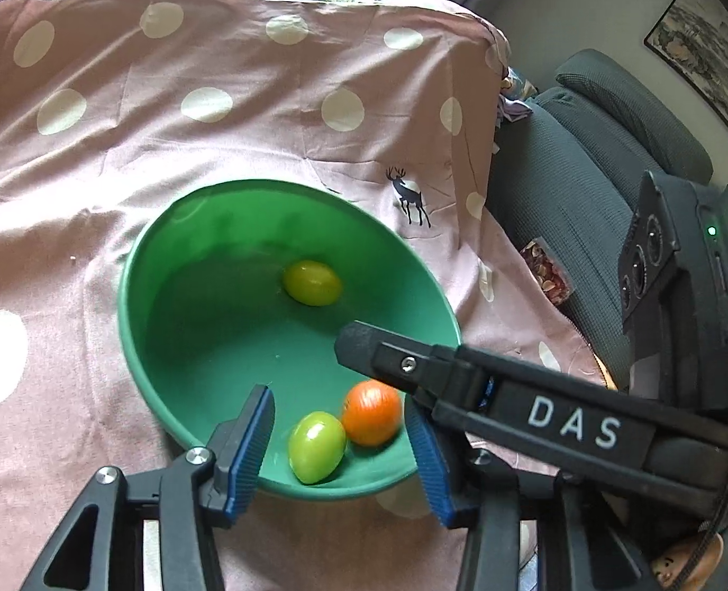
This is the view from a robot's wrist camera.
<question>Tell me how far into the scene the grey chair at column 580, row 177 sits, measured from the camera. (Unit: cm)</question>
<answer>56.9</answer>
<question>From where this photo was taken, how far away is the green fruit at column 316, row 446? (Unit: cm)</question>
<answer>16.2</answer>
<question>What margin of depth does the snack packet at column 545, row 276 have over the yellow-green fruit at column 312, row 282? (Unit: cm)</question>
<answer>27.2</answer>
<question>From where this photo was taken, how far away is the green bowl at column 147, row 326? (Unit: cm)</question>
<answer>15.4</answer>
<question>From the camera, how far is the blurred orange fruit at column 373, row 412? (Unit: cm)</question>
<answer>16.9</answer>
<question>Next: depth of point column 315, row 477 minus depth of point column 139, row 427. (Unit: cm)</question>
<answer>3.5</answer>
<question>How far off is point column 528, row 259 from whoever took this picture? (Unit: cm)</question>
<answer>53.4</answer>
